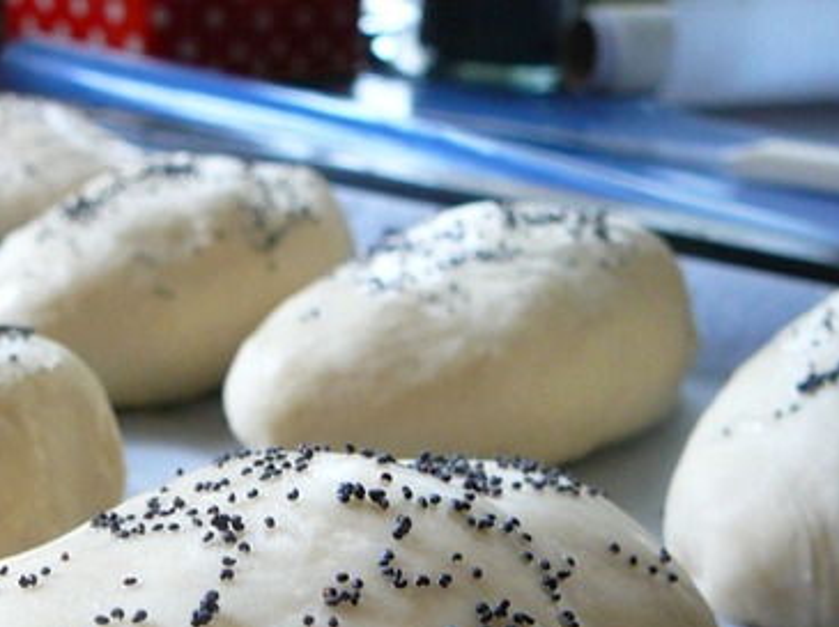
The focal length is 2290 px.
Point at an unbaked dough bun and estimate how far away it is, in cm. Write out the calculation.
Location: (476, 341)
Endpoints: (224, 386), (688, 304)
Apparent span = sqrt((688 - 224)**2 + (386 - 304)**2) = 471 px
Actual span ~ 8.5 cm
Distance from the camera = focal length * actual span / apparent span = 2290 * 8.5 / 471 = 41.3 cm
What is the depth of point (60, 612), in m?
0.285
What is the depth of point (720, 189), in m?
0.451
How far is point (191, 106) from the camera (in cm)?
54.9
